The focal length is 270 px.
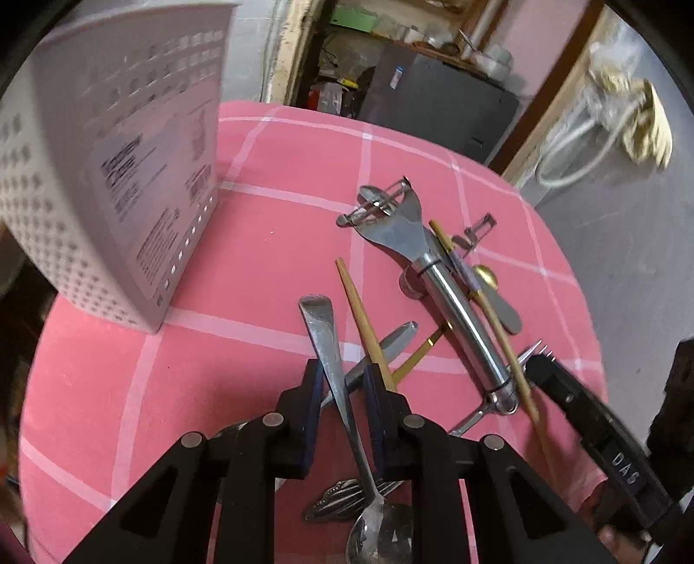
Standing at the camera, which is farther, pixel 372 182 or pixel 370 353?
pixel 372 182

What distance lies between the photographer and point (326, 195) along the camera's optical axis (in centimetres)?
18.8

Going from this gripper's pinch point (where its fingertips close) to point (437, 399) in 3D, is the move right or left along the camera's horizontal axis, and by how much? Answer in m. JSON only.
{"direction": "right", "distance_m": 0.052}

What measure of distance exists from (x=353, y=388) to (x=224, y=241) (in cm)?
11.4

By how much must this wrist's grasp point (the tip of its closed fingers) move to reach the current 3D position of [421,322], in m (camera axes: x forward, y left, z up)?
(0.029, -0.048, 0.023)

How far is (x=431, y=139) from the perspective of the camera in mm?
897

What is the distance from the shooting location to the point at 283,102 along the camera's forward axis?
1.653 feet

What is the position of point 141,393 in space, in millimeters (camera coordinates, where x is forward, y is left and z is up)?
(95, 96, -43)

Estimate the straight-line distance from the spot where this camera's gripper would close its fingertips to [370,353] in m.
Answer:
0.017

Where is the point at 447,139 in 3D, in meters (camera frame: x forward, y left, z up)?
(0.888, -0.427, 0.671)

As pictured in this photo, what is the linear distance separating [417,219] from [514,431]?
15.4cm

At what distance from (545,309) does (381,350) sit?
0.577ft

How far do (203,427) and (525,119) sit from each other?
0.981m

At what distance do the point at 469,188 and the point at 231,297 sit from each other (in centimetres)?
24.9

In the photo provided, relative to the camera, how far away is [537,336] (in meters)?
0.174

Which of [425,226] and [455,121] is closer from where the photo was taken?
[425,226]

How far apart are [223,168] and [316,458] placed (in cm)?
20.7

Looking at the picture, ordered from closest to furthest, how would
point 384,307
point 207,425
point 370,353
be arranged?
point 207,425
point 370,353
point 384,307

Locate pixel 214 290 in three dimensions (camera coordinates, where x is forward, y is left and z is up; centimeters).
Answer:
(13.3, 7.0, 0.7)

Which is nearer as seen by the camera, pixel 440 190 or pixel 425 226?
pixel 425 226

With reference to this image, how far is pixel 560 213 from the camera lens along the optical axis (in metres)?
0.576

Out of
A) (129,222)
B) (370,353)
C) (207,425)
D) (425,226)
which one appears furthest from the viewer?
(425,226)

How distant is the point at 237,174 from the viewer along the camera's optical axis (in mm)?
177

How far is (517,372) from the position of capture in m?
0.139

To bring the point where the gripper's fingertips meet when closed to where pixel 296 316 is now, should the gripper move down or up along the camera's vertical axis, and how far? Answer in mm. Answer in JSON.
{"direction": "up", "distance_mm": 28}

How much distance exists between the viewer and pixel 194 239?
0.137 meters

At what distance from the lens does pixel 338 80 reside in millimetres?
1277
